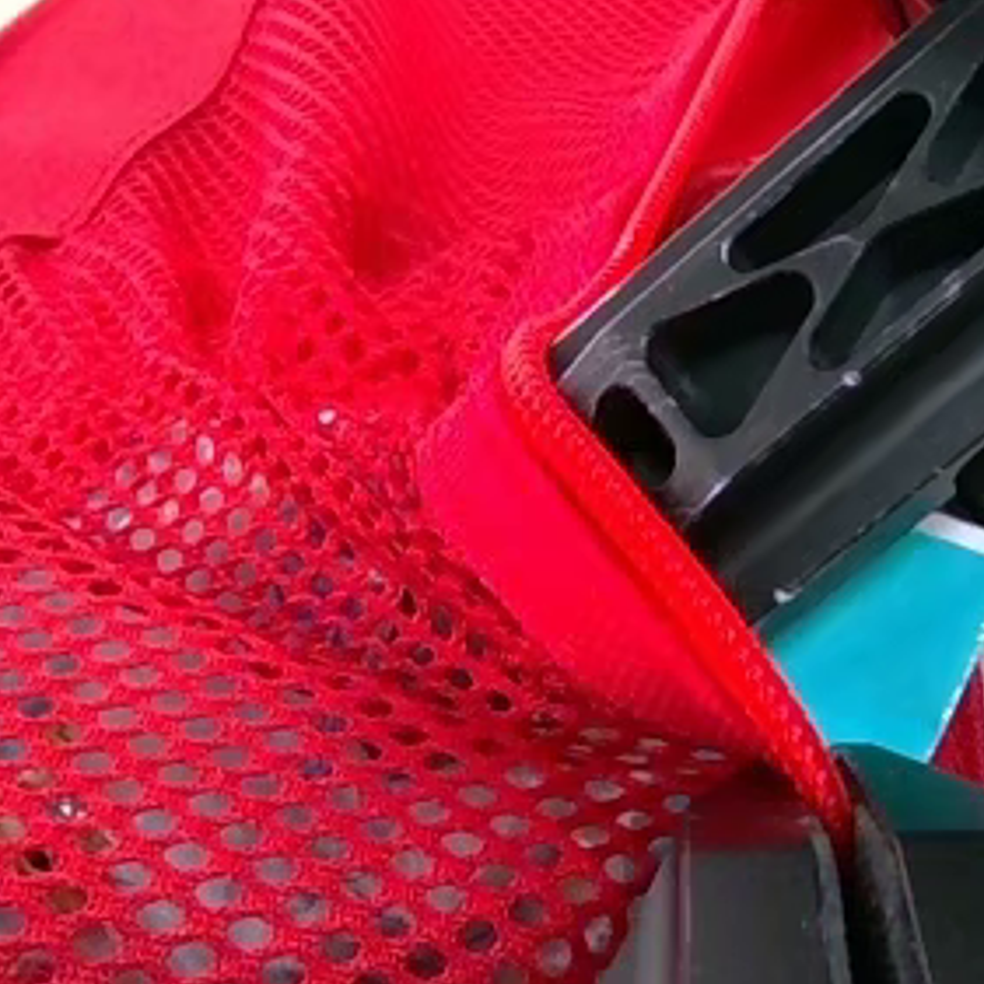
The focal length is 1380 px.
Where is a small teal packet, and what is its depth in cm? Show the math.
Pixel: (891, 628)
Edges: (819, 591), (976, 669)
Span in pixels = sqrt((976 - 819)^2 + (669 - 591)^2) = 175 px
True span ≈ 1.3 cm
Distance from the camera = focal length * true span / span in pixels = 1380 * 1.3 / 175 = 10.3 cm
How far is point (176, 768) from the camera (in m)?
0.11
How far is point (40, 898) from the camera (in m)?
0.10
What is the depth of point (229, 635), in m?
0.13
